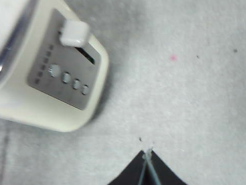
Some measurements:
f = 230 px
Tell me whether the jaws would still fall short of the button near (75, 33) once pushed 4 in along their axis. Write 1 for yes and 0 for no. 1
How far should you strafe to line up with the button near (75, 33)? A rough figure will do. 7 cm to the left
